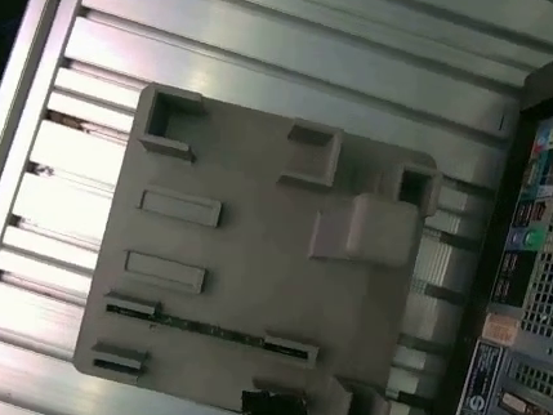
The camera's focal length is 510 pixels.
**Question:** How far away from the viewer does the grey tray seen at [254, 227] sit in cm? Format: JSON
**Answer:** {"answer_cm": 35.6}

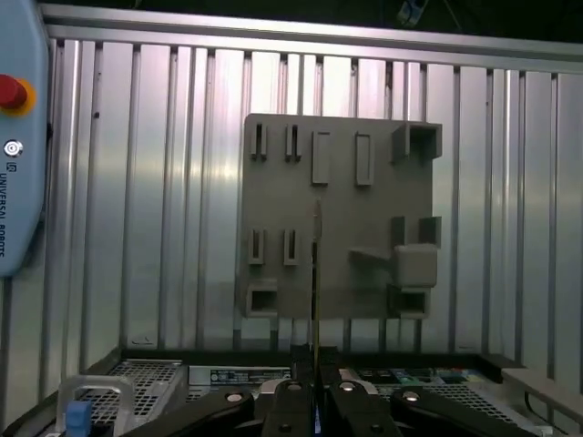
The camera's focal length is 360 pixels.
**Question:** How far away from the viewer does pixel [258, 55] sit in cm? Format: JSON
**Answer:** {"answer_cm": 39.6}

